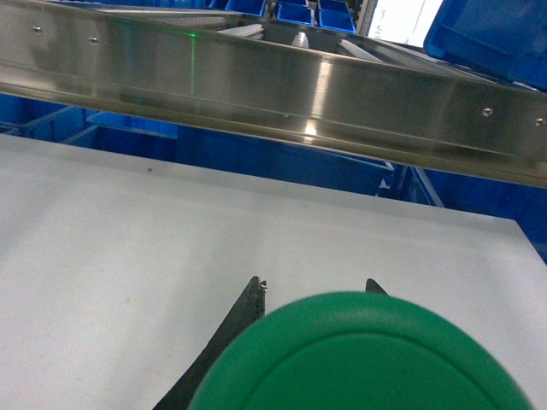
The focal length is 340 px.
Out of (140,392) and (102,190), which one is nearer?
(140,392)

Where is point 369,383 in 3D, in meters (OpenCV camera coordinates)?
(0.016, 0.031, 0.061)

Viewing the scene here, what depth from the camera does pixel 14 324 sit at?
0.27 meters

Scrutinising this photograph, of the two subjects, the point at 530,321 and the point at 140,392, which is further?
the point at 530,321

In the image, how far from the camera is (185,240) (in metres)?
0.36

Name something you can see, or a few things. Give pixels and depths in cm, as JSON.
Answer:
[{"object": "green button", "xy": [359, 360], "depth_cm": 6.4}]

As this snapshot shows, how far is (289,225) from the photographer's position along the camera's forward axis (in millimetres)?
402

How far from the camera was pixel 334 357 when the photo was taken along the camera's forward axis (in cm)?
6.5

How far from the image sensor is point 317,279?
1.143 feet

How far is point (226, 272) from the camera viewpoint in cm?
34.0

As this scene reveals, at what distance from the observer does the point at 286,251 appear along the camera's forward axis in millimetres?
371

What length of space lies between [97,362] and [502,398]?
0.28 meters

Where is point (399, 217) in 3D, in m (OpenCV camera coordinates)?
(0.156, 0.007, 0.444)

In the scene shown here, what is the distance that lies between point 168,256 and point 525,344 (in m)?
0.36

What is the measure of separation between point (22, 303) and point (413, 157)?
395mm

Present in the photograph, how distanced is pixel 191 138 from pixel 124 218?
376mm

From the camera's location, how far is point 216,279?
1.085ft

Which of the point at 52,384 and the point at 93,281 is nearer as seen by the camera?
the point at 52,384
